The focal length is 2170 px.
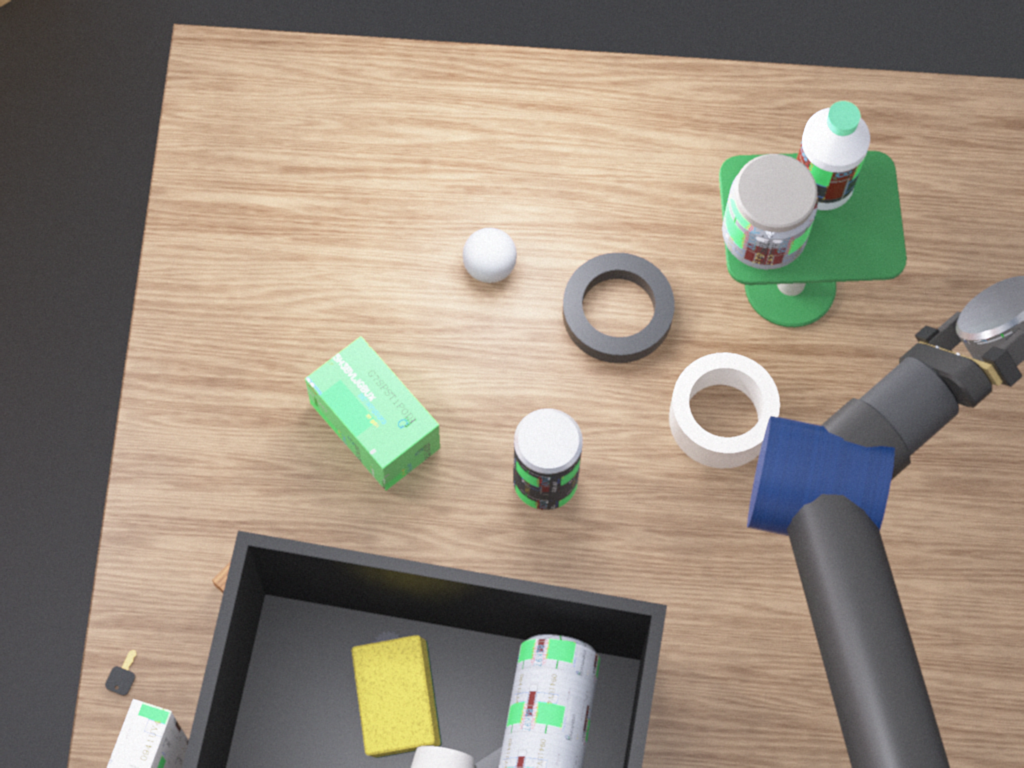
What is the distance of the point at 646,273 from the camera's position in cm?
225.4

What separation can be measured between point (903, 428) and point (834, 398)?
40.5cm

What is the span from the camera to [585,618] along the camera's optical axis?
2.02m

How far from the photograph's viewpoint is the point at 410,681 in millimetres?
2062

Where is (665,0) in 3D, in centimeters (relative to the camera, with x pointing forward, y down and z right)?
(331.0, -58.6, 23.4)

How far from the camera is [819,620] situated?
1761 mm

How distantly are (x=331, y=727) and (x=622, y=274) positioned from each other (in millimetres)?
559

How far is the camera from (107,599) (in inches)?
84.47

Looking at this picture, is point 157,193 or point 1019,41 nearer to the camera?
point 157,193

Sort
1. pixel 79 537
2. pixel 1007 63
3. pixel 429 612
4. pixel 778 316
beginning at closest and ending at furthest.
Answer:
pixel 429 612, pixel 778 316, pixel 79 537, pixel 1007 63

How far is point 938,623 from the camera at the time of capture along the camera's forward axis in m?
2.15

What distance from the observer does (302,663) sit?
2.12 metres

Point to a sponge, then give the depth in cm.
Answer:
[396,696], 206.1 cm

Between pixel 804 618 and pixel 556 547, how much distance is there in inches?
10.06

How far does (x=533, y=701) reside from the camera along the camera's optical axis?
197.2cm

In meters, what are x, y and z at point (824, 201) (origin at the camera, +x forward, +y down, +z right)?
(2.102, -0.177, 0.303)

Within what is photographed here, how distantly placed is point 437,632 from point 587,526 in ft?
0.61

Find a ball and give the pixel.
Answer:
(489, 255)

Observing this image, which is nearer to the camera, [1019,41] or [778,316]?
[778,316]
